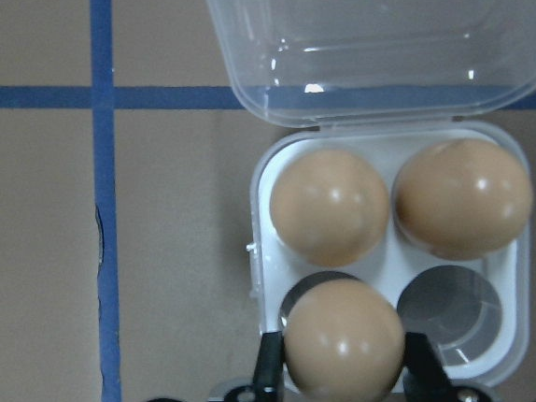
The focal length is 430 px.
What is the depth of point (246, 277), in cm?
19.8
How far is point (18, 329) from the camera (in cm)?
20.6
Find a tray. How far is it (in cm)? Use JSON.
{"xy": [509, 304], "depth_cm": 16.7}
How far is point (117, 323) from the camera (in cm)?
20.3
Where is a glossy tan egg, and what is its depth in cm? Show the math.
Position in the image: (345, 345)
Edges: (284, 350), (405, 334)
Span in pixels = √((405 − 284)² + (350 − 334)²) = 122 px
Physical span ≈ 3.9 cm
Depth = focal length × physical span / span in pixels = 430 × 3.9 / 122 = 13.7 cm
